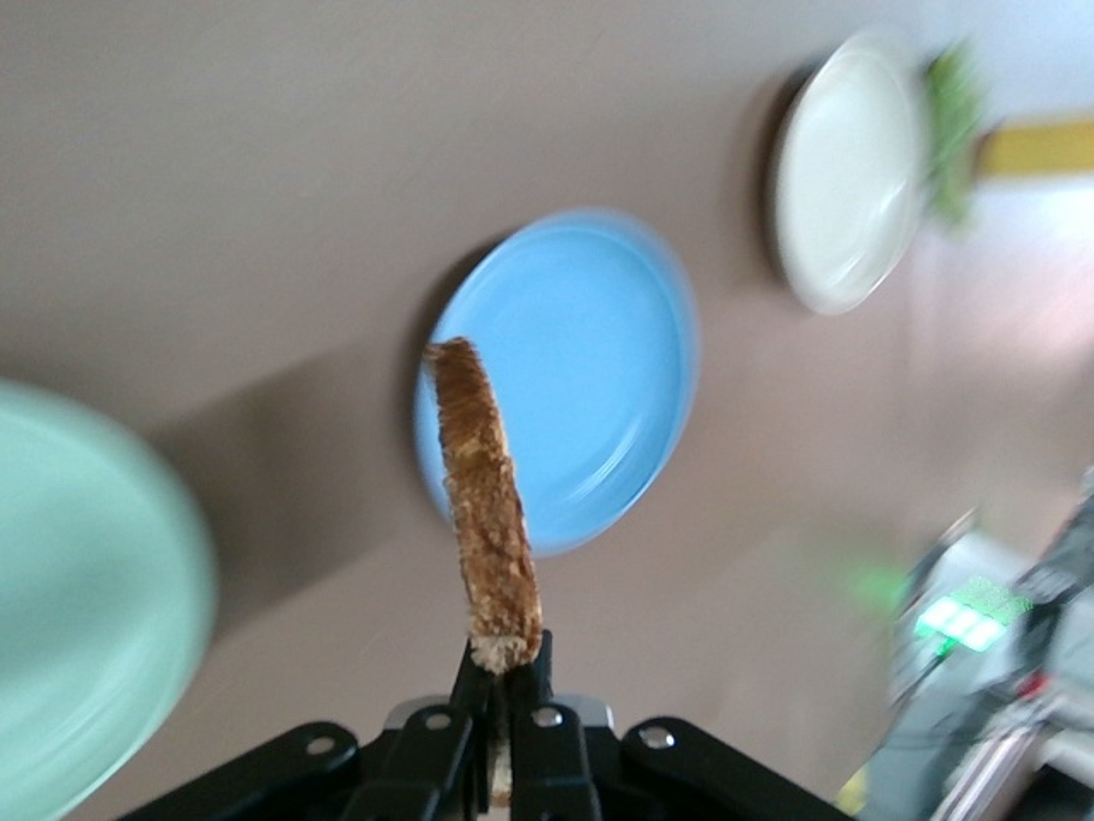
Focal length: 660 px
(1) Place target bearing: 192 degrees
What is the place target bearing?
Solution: 192 degrees
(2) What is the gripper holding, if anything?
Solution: The gripper is holding a slice of bread, seen edge-on.
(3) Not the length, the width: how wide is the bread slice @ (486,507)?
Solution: About 1.5 centimeters across.
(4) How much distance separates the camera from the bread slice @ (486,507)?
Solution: About 14.2 centimeters.
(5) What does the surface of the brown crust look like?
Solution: Rough and mottled brown
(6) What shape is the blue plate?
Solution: The blue plate is round.
